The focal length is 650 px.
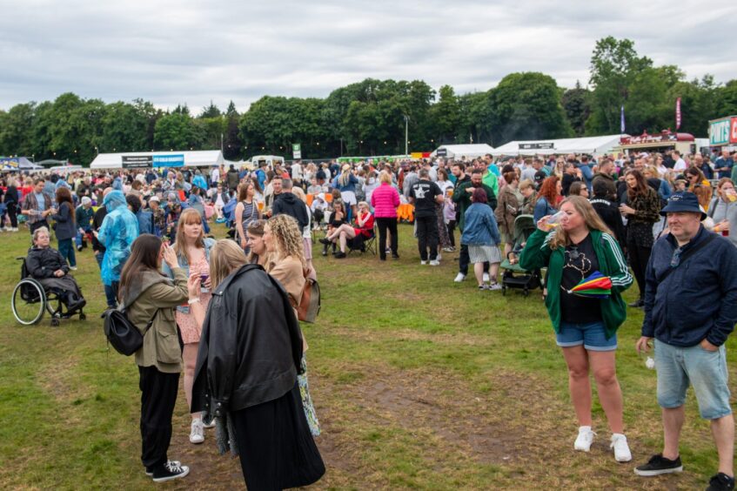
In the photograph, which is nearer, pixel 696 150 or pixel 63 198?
pixel 63 198

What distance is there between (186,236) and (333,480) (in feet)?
7.84

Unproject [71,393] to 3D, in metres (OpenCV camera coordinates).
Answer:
(-3.08, 1.53, 6.79)

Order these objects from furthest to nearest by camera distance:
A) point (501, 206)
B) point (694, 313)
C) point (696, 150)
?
point (696, 150), point (501, 206), point (694, 313)

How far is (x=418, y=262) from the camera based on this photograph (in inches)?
543

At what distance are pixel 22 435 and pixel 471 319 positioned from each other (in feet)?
18.5

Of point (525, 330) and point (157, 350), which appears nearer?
point (157, 350)

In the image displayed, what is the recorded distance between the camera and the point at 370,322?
9.13 metres

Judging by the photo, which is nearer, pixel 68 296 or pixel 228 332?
pixel 228 332

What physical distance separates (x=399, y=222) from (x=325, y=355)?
13.1 meters

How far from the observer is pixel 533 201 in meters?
11.4

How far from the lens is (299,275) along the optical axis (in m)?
4.46

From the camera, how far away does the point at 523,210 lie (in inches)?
446

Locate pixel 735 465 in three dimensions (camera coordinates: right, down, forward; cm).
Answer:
(261, 156, 464)

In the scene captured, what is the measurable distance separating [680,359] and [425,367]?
3.24 meters

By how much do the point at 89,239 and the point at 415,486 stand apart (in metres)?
15.7

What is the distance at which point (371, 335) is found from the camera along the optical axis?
847 cm

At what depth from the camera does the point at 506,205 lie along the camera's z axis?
11477mm

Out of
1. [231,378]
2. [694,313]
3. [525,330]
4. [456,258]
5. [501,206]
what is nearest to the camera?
[231,378]

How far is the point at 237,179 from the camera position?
2670cm

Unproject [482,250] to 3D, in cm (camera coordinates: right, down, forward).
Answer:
(184, 8, 1055)

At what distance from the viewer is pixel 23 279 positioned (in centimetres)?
981

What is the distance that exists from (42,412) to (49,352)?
235 centimetres
